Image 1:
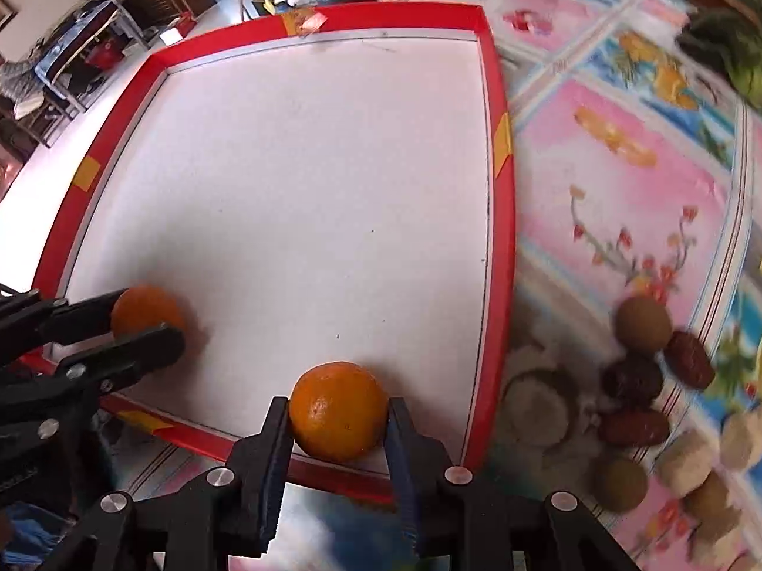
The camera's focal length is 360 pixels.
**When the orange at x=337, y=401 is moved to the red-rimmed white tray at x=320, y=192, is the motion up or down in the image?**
up

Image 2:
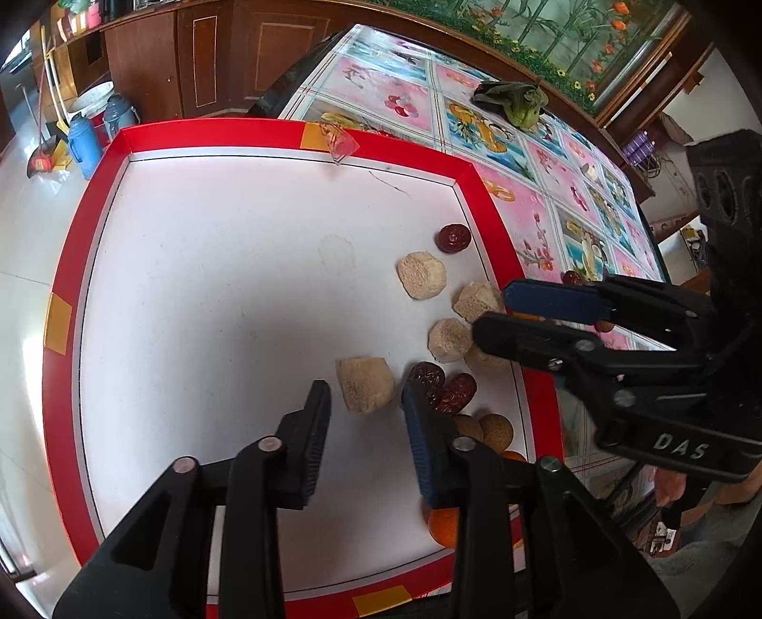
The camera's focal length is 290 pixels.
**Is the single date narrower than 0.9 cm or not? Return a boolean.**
false

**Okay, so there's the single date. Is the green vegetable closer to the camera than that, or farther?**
farther

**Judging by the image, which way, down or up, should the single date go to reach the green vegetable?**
up

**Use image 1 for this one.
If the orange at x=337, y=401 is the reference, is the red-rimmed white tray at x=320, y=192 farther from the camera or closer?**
farther

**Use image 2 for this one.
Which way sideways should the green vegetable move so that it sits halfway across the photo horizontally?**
left

